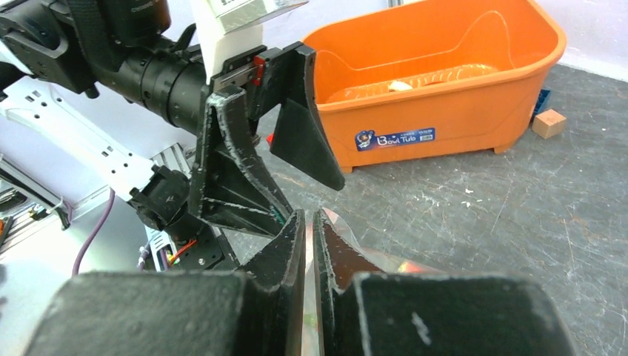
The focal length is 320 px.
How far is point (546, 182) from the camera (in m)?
0.46
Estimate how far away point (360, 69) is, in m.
0.68
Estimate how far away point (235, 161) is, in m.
0.18
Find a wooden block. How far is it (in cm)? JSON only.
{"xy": [550, 122], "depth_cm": 49.0}
